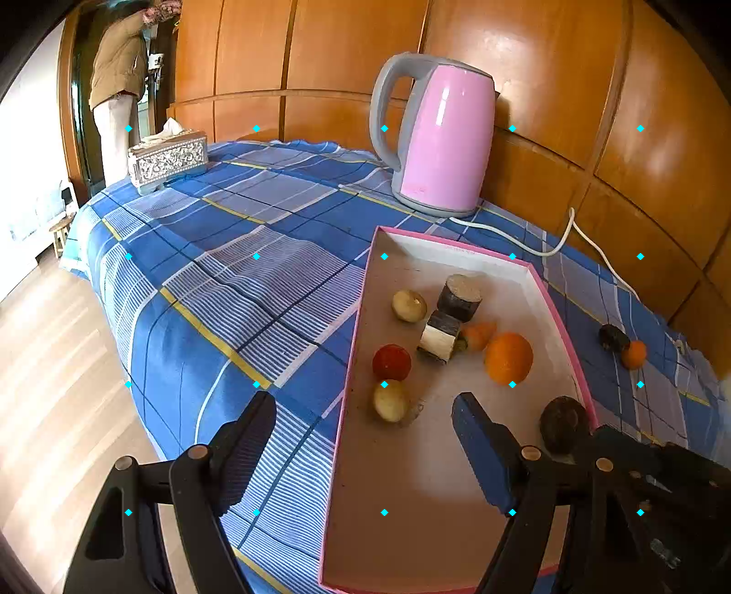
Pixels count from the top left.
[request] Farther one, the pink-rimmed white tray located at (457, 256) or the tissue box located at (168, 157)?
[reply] The tissue box
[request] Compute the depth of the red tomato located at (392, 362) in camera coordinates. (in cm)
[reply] 17.7 cm
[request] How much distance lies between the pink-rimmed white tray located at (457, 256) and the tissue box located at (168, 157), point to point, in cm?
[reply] 54.9 cm
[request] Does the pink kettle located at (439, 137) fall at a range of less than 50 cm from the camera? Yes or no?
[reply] Yes
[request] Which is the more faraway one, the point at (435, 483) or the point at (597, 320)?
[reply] The point at (597, 320)
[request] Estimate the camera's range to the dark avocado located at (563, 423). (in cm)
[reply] 15.0 cm
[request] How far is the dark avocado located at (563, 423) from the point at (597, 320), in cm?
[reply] 25.0 cm
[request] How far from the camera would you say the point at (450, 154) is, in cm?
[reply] 32.7 cm
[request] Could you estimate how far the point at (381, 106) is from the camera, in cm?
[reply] 29.6 cm
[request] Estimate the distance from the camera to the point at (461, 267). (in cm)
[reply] 29.7 cm
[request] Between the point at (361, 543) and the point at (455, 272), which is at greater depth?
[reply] The point at (455, 272)
